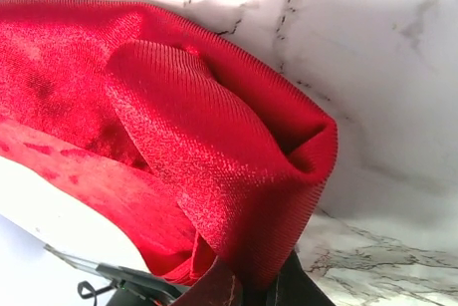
The cloth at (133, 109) lies at roughly 8.7cm from the camera.
Measured sideways from the fingers, the position of the cloth is 2.7cm left.
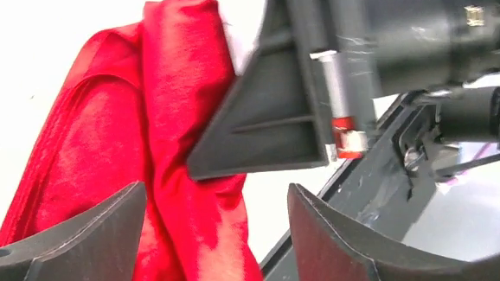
The cloth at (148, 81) lies at roughly 17.9cm from the camera.
Measured sideways from the fingers, the position of the cloth is 3.7cm left.
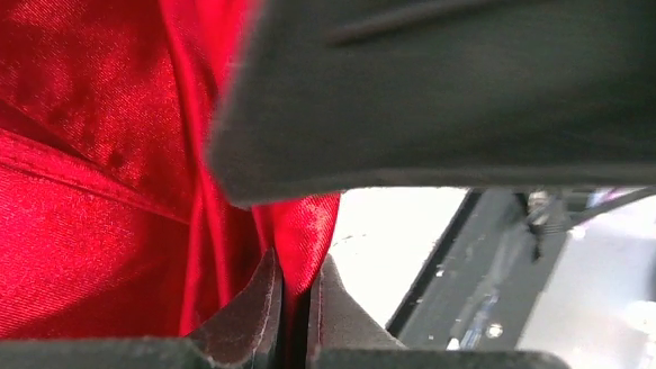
The cloth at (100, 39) lies at roughly 12.4cm from the camera.
Measured sideways from the fingers, the position of the cloth is 5.6cm left.
